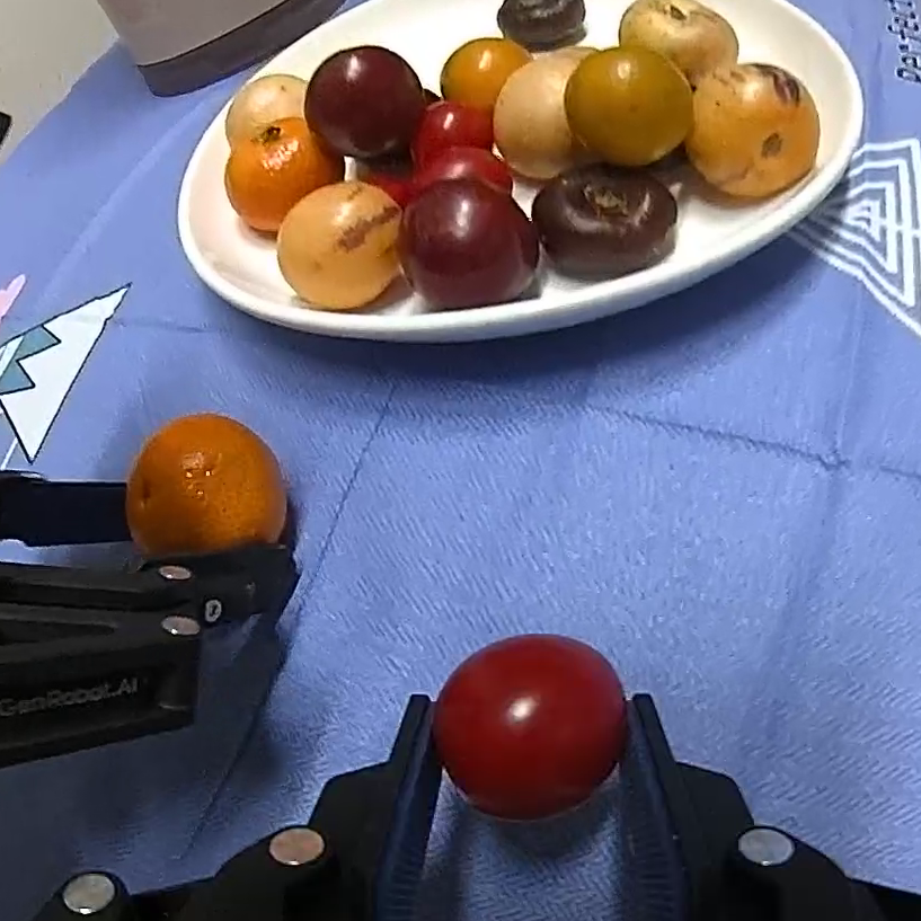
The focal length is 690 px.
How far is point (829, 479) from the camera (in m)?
0.171
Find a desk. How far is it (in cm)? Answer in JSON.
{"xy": [877, 504], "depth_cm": 16.6}
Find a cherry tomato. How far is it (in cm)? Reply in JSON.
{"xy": [530, 724], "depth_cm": 10.4}
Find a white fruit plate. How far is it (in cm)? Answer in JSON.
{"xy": [835, 132], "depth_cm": 17.7}
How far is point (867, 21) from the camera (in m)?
0.247
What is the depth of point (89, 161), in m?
0.334
